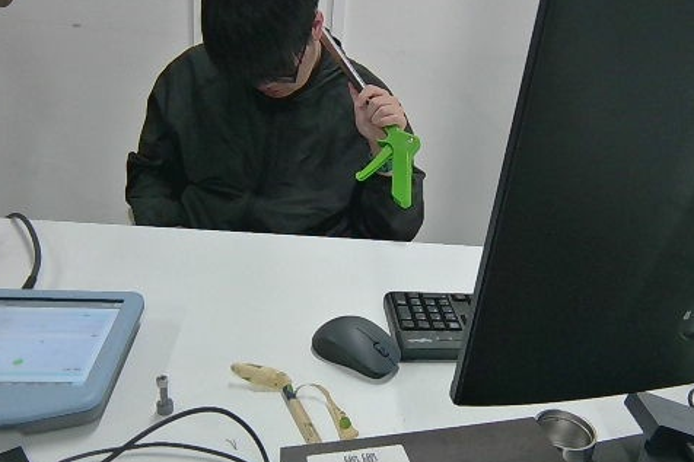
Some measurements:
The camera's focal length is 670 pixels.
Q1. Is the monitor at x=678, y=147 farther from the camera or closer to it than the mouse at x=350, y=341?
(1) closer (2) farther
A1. (1)

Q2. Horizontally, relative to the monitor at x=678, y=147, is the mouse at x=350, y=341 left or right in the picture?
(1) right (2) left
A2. (2)

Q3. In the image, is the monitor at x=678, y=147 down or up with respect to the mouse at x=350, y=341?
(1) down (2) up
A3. (2)

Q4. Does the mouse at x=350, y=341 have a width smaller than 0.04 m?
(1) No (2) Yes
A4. (1)

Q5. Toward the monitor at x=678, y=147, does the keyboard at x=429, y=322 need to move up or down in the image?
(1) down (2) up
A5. (2)

